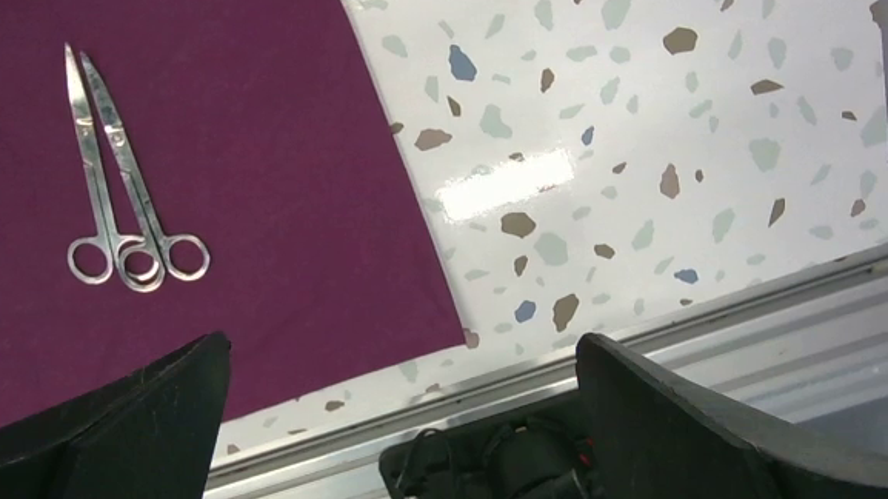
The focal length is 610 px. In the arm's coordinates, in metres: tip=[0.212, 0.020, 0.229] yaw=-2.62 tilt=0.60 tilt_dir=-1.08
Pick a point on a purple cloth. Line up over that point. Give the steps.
Purple cloth: pixel (205, 11)
Going straight down, the gripper lands at: (399, 203)
Offset right in the image ≈ -0.103 m
Offset up in the image ≈ 0.105 m
Image right, in the arm's axes = (cos(yaw), sin(yaw)) = (cos(-2.62), sin(-2.62)) = (-0.867, -0.498)
Image up, in the arm's axes = (-sin(yaw), cos(yaw)) = (0.498, -0.867)
Move = offset right × image right + offset up × image up = -0.103 × (-0.867, -0.498) + 0.105 × (0.498, -0.867) = (0.142, -0.040) m
New position = tip + move = (0.212, 0.020) + (0.142, -0.040) = (0.354, -0.020) m
Length of the move = √(0.142² + (-0.040)²) = 0.148 m
Lined up before the move (within 0.02 m)? 0.148 ≥ 0.02, so no
